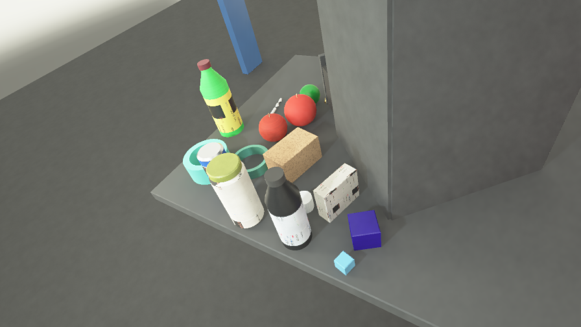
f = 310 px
> Please report the distance between the lens and pixel (200, 173). Tell me briefly.
The distance between the lens and pixel (200, 173) is 69.7 centimetres.
> Estimate the camera's range to the jar seen at (235, 189). Tell me briefly.
The camera sees the jar seen at (235, 189) at a depth of 52.8 centimetres.
> Depth of pixel (124, 211) from the viewer? Tell me briefly.
The estimated depth of pixel (124, 211) from the camera is 180.6 centimetres.
> What is the depth value of the bottle seen at (220, 100)? Tell me briefly.
The distance between the lens and the bottle seen at (220, 100) is 76.3 centimetres.
> From where this photo was taken, how far away is pixel (506, 279)? Tell me briefly.
The distance from the camera to pixel (506, 279) is 44.2 centimetres.
